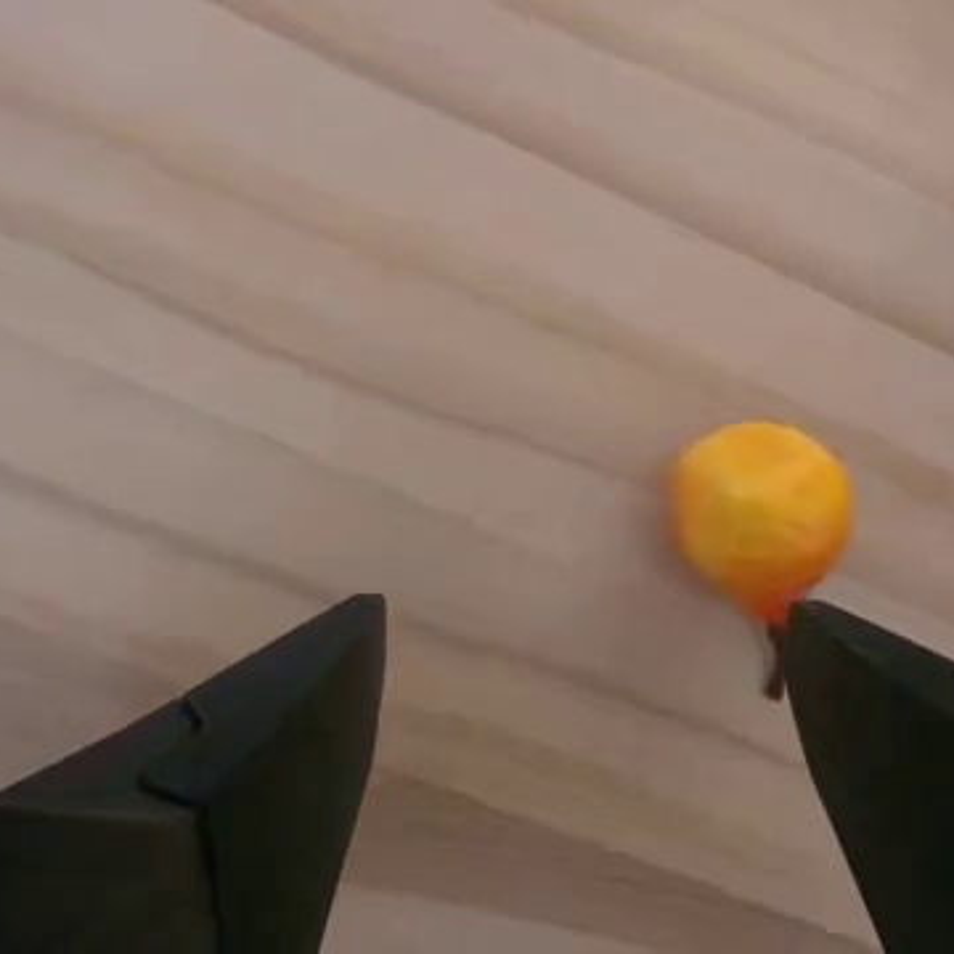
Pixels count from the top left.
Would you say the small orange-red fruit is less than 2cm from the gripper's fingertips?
No.

